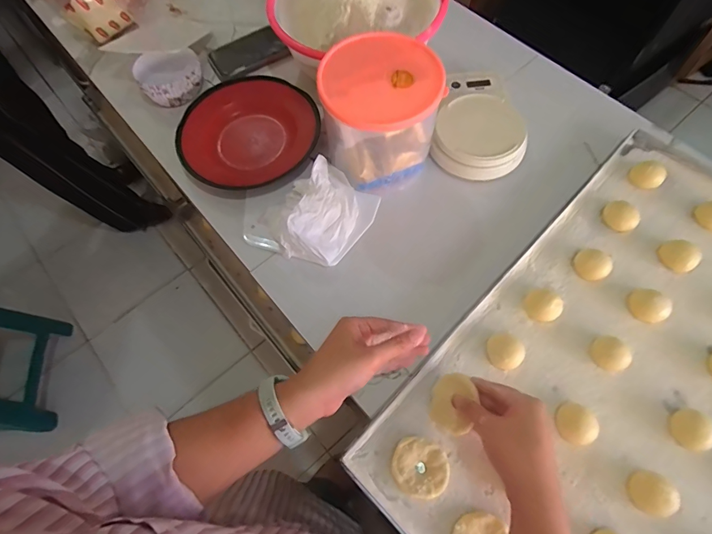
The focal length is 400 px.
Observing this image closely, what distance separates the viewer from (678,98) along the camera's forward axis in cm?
165.3

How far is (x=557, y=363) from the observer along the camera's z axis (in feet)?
1.552

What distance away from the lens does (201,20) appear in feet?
2.521

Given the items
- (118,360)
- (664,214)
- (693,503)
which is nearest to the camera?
(693,503)

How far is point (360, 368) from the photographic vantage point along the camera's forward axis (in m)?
0.349

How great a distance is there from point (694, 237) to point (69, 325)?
64.16 inches

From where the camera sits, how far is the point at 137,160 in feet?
2.752

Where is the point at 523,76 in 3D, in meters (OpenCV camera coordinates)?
(0.269, -0.306, 0.651)

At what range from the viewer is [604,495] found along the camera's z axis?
415mm

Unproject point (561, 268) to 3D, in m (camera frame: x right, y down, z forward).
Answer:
(0.265, 0.003, 0.522)

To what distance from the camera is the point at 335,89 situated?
1.567 feet

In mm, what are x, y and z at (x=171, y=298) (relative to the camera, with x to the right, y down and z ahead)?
(-656, 112, 1414)

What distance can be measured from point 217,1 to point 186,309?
101.5 centimetres

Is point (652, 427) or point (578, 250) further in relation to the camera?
point (578, 250)

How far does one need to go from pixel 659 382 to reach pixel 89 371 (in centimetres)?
154.0

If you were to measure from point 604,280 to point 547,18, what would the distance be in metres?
1.204

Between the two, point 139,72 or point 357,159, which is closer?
point 357,159

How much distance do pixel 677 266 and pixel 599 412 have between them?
216mm

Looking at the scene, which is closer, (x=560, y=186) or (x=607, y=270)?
(x=607, y=270)

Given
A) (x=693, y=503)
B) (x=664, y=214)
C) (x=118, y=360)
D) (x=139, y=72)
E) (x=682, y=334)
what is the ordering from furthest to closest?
(x=118, y=360)
(x=139, y=72)
(x=664, y=214)
(x=682, y=334)
(x=693, y=503)

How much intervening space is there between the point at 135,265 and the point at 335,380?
4.481ft

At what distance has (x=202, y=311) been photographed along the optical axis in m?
1.480

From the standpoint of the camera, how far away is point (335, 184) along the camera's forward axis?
1.873 feet
